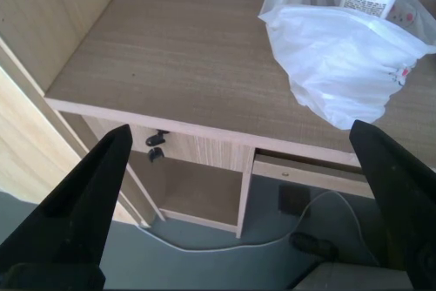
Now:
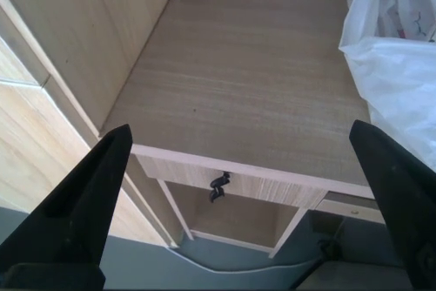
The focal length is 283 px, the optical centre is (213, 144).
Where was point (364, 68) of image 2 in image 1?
[276, 33]
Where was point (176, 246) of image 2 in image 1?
[147, 225]
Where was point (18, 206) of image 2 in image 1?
out of view
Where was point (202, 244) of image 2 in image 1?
[173, 225]
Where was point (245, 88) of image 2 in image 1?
[183, 57]
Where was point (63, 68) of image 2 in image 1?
[0, 26]
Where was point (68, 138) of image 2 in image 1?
[15, 97]
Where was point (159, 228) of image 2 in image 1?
[127, 205]
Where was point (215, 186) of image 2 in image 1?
[151, 144]
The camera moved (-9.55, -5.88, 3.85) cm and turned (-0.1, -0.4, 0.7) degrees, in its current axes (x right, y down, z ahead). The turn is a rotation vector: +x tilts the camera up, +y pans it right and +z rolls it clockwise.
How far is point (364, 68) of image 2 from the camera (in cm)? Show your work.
Match in image 1: (276, 33)
Lens distortion: small
Without the rotation = (276, 33) rotated by (0.1, 0.4, -0.7) degrees = (277, 31)
Parallax in x = 277 - 364 = -87 px
Pixels from centre = 277 - 213 = 64 px
Depth = (focal length * move right - pixels from centre * move ahead) / parallax = (283 * (-9.55) - 64 * 3.85) / (-87) = (-2702.65 - 246.4) / (-87) = -2949.05 / (-87) = 33.9 cm
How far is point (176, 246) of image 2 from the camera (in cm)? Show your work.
Match in image 1: (147, 225)
Lens distortion: small
Without the rotation = (147, 225) rotated by (0.1, 0.4, -0.7) degrees = (150, 225)
Parallax in x = 150 - 176 = -26 px
Pixels from centre = 150 - 213 = -63 px
Depth = (focal length * move right - pixels from centre * move ahead) / parallax = (283 * (-9.55) - (-63) * 3.85) / (-26) = (-2702.65 - (-242.55)) / (-26) = -2460.1 / (-26) = 94.6 cm
